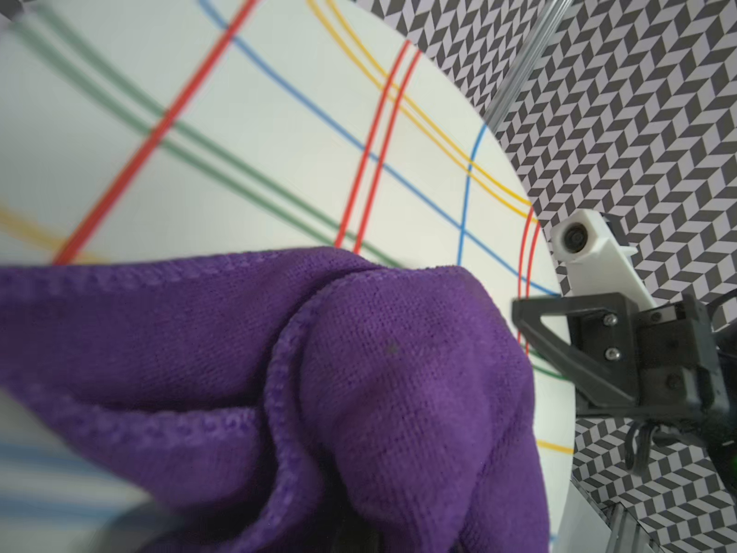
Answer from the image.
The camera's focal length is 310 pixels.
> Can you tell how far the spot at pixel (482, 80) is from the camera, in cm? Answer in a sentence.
From where the picture was taken, the spot at pixel (482, 80) is about 62.7cm away.
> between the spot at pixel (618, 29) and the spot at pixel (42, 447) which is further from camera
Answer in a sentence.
Between the spot at pixel (618, 29) and the spot at pixel (42, 447), the object deeper in the scene is the spot at pixel (618, 29).
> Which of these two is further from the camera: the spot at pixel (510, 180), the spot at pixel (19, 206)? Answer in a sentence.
Depth comparison of the spot at pixel (510, 180) and the spot at pixel (19, 206): the farther is the spot at pixel (510, 180).
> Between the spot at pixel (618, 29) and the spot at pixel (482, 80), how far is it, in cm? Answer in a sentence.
The distance separating the spot at pixel (482, 80) and the spot at pixel (618, 29) is roughly 21.9cm.
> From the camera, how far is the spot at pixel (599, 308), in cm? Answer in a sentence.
The camera is separated from the spot at pixel (599, 308) by 19.2cm.
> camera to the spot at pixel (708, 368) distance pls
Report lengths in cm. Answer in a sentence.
The distance between the lens and the spot at pixel (708, 368) is 16.4cm.
